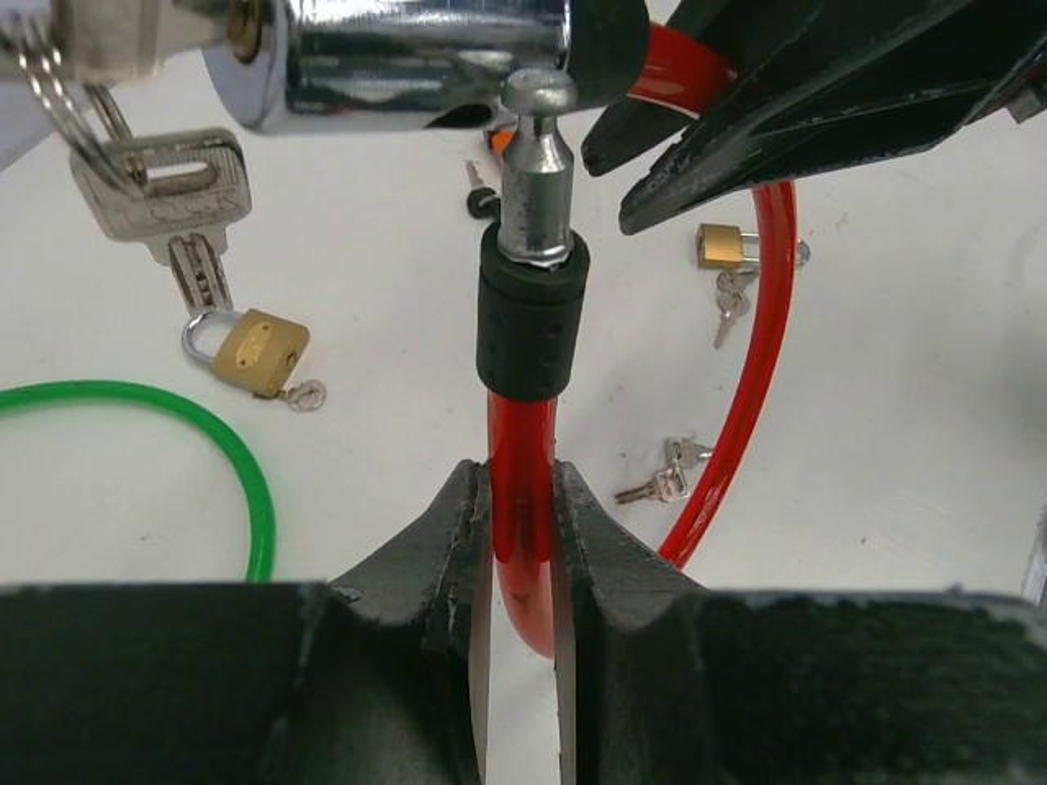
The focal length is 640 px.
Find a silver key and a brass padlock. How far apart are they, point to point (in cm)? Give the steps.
Silver key: pixel (732, 303), depth ≈ 40.9 cm
Brass padlock: pixel (264, 347), depth ≈ 37.8 cm
Offset in the image plane ≈ 28.8 cm
Depth offset = 40.9 − 37.8 = 3.1 cm
Distance = √(offset in the image plane² + depth offset²) = √(28.8² + 3.1²) = 29.0 cm
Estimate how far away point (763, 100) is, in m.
0.12
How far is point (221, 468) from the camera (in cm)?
36.3
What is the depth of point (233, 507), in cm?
35.3
